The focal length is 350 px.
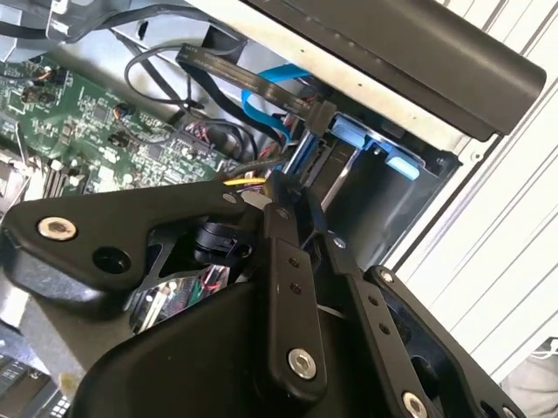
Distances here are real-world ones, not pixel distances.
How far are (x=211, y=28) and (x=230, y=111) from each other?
53 mm

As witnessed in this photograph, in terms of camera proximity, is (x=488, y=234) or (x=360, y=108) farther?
(x=488, y=234)

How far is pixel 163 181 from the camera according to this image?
0.335 metres

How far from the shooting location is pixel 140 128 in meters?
0.318

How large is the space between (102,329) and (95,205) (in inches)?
1.17

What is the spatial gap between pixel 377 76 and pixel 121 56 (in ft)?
0.846

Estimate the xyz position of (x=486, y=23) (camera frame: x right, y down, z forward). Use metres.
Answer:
(0.174, -0.155, 0.285)

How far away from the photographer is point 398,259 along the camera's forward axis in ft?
0.593

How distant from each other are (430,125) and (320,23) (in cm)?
6.4

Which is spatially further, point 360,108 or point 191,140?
point 191,140

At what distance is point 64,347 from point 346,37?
5.54 inches

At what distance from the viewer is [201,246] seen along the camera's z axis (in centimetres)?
10.6

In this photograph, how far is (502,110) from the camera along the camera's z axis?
145 mm

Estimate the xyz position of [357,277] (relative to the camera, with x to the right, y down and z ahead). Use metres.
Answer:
(0.024, 0.021, 0.106)

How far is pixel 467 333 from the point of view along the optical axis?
395 millimetres

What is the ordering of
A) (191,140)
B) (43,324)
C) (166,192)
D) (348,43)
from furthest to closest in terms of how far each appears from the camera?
(191,140) → (348,43) → (166,192) → (43,324)

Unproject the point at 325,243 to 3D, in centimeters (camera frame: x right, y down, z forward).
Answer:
(1.6, 1.2, 12.0)

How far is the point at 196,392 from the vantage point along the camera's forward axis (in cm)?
5.8

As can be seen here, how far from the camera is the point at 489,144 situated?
0.499ft

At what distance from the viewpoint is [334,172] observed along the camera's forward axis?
0.181 meters

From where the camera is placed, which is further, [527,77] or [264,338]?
[527,77]

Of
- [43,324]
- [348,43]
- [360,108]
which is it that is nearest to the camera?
[43,324]

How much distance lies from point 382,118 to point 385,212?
7.6cm
